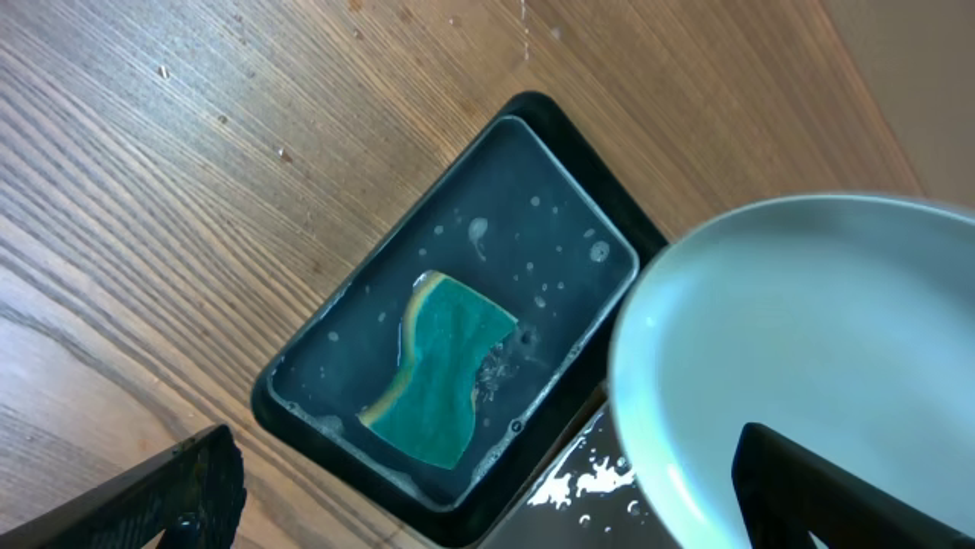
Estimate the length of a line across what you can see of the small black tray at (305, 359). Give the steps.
True span ~ 29.4 cm
Edge pixels: (346, 482), (618, 183)
Span in pixels = sqrt((618 - 346)**2 + (482 - 183)**2) = 404 px
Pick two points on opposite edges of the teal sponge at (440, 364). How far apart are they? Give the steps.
True span ~ 12.4 cm
Edge pixels: (403, 452), (473, 290)
Span in pixels = sqrt((473 - 403)**2 + (452 - 290)**2) = 176 px
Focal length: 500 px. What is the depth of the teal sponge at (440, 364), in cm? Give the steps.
Depth = focal length * true span / span in pixels = 500 * 12.4 / 176 = 35.2 cm
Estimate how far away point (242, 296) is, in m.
0.301
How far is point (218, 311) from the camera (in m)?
0.296
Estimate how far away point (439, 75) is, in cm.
33.6
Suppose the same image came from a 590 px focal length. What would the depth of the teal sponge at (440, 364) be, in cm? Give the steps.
Depth = focal length * true span / span in pixels = 590 * 12.4 / 176 = 41.6 cm
